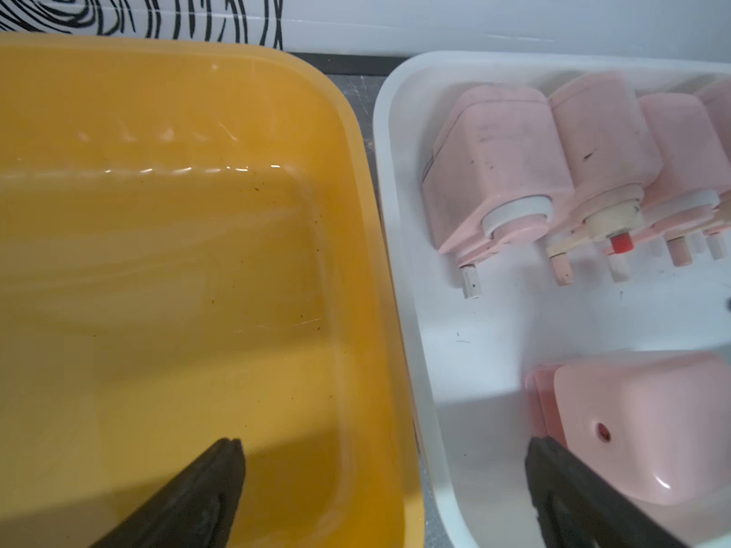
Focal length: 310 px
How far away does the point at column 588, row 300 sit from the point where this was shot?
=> 220mm
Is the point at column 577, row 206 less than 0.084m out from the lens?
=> nope
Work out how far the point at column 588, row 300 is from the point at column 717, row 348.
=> 118mm
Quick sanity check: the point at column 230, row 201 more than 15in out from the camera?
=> nope
